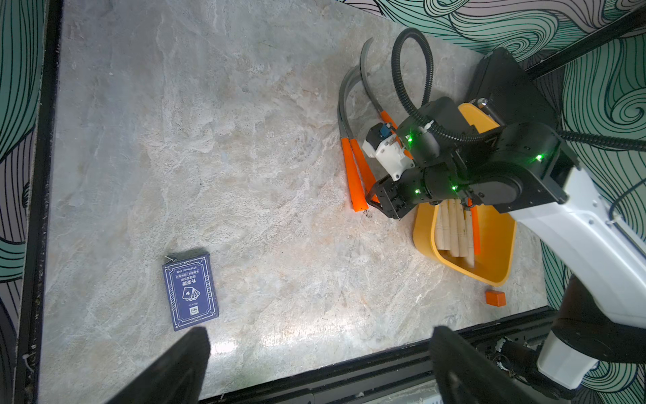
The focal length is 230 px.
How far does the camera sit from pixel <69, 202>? 0.31 m
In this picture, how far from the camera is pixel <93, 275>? 0.31 m
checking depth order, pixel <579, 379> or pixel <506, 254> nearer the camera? pixel <579, 379>
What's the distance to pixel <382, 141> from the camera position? 0.38 m
